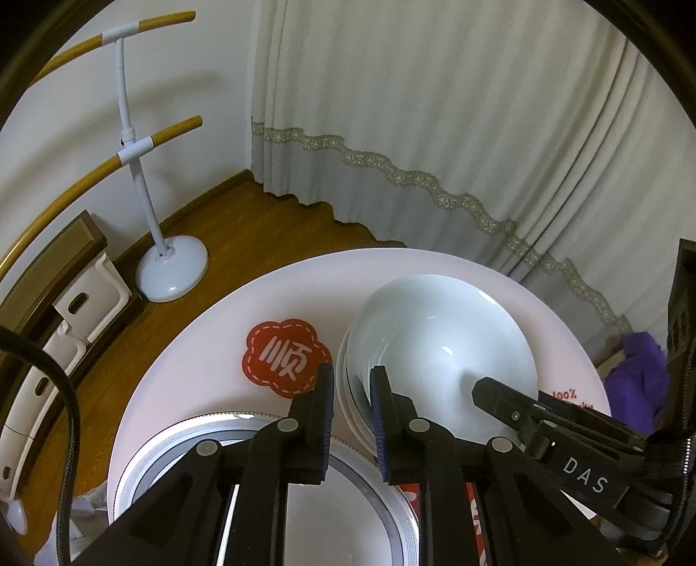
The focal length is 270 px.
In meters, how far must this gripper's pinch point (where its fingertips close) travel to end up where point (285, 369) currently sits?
0.122

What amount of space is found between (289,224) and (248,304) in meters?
1.199

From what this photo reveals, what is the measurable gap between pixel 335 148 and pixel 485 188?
68.0 centimetres

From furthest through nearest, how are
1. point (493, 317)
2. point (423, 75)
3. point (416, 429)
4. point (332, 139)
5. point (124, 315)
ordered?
point (332, 139) → point (124, 315) → point (423, 75) → point (493, 317) → point (416, 429)

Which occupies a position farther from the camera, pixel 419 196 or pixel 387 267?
pixel 419 196

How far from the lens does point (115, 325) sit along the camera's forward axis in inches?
33.95

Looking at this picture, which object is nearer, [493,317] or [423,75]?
[493,317]

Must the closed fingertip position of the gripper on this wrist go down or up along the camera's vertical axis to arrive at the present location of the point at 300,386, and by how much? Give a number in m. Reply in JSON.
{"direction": "down", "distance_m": 0.034}

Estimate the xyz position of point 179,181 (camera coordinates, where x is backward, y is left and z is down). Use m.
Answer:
(-1.142, 0.865, -0.646)

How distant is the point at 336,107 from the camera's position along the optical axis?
97.0 centimetres

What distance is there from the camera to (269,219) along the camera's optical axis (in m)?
1.374

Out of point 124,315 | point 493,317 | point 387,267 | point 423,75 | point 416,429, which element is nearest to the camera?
point 416,429

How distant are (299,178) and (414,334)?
1370 millimetres

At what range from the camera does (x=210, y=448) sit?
0.202ft

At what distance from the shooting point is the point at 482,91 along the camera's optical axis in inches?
24.98

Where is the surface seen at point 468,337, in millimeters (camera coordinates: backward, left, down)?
(-180, -84, 21)

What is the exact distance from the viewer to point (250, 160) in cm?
148.1

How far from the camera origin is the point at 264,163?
131.7 cm

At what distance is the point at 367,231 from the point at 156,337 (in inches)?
44.98

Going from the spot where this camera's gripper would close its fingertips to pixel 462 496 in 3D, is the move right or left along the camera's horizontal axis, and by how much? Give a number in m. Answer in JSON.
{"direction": "right", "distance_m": 0.025}

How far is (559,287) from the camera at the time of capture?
3.261 feet

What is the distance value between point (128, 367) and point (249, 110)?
54.78 inches

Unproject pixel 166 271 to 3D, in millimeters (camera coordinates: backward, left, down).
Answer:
(-1015, 782, -153)

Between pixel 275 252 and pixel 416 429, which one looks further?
pixel 275 252

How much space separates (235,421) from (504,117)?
3.468 ft

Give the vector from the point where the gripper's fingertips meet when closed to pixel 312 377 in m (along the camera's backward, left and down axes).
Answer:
(-0.106, 0.030, 0.027)

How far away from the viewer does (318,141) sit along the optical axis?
1.129 m
